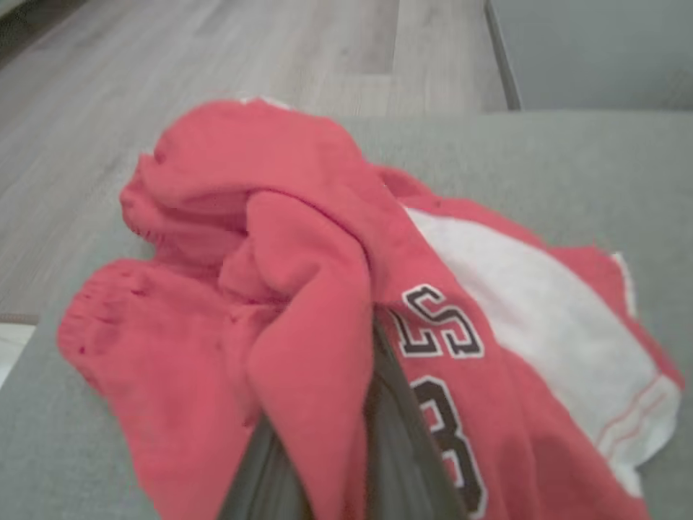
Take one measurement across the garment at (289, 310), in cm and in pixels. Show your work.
Actual span ≈ 21.6 cm
Edges: (67, 310), (632, 310)
Span in pixels = 632 − 67 = 565 px
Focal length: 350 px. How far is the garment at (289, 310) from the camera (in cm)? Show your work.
Distance from the camera = focal length × actual span ÷ span in pixels = 350 × 21.6 ÷ 565 = 13.4 cm
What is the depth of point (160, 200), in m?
0.150
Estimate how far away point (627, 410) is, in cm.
10.4
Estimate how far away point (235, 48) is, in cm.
114.4
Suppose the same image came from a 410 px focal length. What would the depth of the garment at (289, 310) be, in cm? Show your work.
Distance from the camera = focal length × actual span ÷ span in pixels = 410 × 21.6 ÷ 565 = 15.7 cm
